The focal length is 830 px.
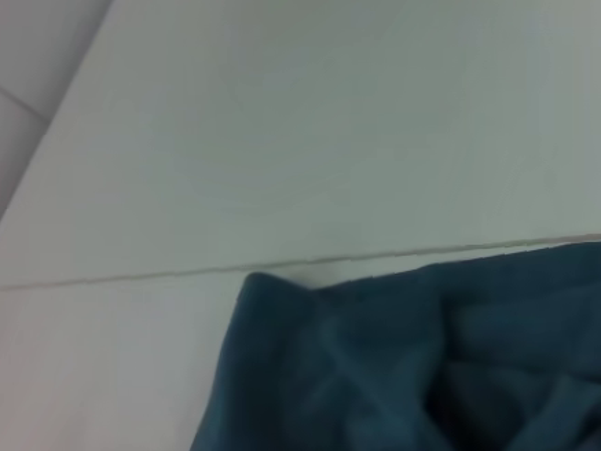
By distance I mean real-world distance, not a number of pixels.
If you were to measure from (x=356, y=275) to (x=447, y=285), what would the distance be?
7.5 centimetres

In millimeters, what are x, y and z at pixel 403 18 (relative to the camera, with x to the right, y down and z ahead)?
(79, -158, 629)

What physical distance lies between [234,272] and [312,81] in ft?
0.566

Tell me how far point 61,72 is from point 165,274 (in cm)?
45.0

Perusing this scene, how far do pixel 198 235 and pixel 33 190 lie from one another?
32.8 cm

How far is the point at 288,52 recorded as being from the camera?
2.350 feet

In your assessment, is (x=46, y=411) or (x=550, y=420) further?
(x=46, y=411)

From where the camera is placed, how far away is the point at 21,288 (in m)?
0.807

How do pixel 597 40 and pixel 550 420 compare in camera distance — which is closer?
pixel 550 420

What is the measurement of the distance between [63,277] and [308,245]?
11.70 inches

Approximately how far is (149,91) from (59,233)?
0.166 m

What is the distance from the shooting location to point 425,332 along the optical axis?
42.6 centimetres

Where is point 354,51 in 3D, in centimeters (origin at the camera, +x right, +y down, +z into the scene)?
(4.2, -13.7, 65.0)

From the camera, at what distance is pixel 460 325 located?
1.395ft

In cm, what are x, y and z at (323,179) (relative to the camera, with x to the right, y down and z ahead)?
(1.6, -3.3, 58.9)

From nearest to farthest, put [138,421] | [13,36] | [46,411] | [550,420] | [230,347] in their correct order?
[550,420] < [230,347] < [138,421] < [46,411] < [13,36]

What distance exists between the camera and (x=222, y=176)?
2.229 feet

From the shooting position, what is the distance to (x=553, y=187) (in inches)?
17.72

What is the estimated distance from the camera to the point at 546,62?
0.503 metres

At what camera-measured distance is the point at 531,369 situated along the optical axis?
38.8 cm

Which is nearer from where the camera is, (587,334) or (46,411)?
(587,334)

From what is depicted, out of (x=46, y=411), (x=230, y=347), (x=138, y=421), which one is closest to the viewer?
(x=230, y=347)

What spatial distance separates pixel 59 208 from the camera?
33.22 inches
